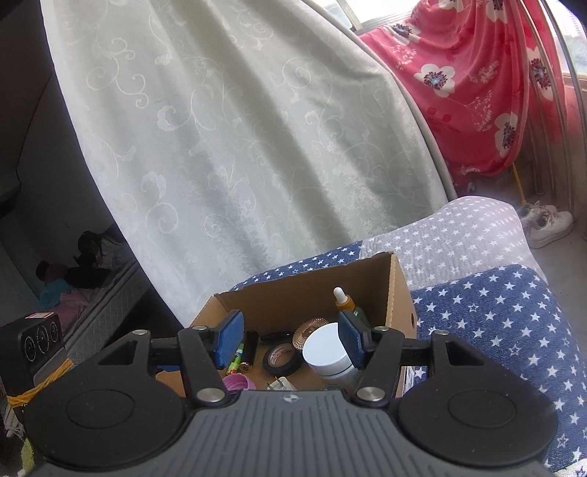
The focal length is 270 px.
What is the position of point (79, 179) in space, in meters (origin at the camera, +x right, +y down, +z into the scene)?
(-2.106, -0.702, 2.054)

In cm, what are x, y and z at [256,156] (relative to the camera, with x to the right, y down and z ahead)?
(-12.1, -32.3, 89.8)

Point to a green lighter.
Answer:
(237, 361)

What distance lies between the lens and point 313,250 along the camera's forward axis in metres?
1.06

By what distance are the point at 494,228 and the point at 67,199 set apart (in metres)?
3.36

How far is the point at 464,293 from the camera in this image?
30.2cm

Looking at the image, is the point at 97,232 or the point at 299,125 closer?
the point at 299,125

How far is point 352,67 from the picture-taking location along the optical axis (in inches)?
32.74

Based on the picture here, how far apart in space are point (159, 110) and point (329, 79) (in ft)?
2.12

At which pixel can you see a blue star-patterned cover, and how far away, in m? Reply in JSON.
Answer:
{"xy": [505, 323], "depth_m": 0.231}

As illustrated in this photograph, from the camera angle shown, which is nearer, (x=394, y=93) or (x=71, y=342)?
(x=394, y=93)

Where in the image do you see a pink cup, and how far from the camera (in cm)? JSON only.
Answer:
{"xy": [240, 382], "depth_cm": 36.5}

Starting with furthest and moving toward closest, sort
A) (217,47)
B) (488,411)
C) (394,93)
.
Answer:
(394,93) → (217,47) → (488,411)

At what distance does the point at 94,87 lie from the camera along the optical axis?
415mm

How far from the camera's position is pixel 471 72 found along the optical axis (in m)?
0.76

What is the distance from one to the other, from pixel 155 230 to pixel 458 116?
126.8 cm

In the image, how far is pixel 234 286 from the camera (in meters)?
0.71

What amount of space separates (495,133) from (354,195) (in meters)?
0.70

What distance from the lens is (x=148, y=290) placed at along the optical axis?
6.628 ft

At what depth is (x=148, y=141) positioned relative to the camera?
529 millimetres
